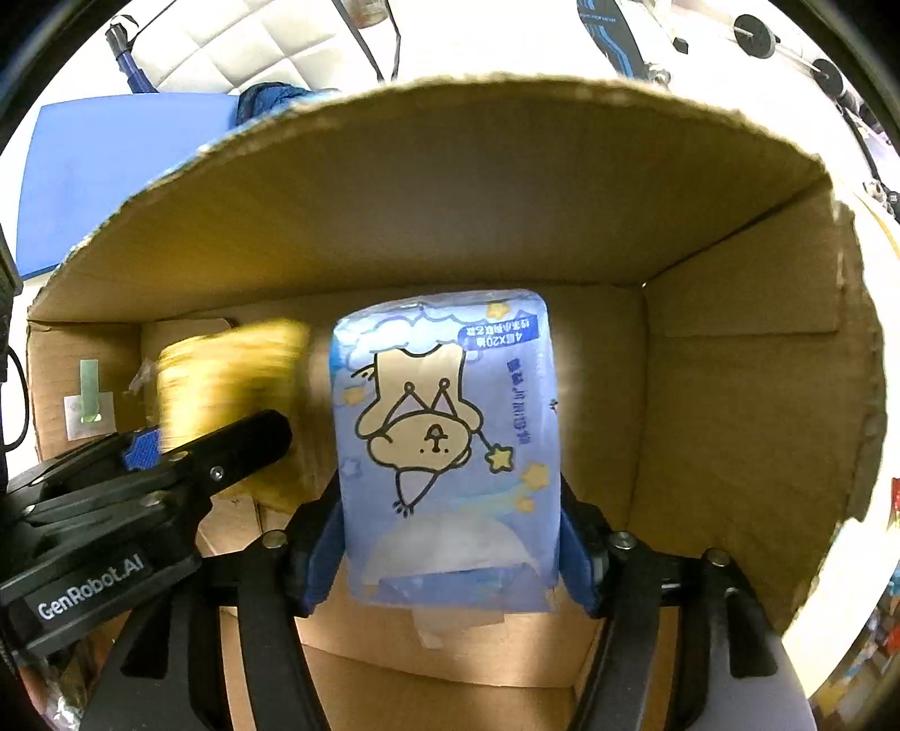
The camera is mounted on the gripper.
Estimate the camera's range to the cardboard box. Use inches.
about 2.8 inches
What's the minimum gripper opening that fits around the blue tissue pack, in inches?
about 2.1 inches
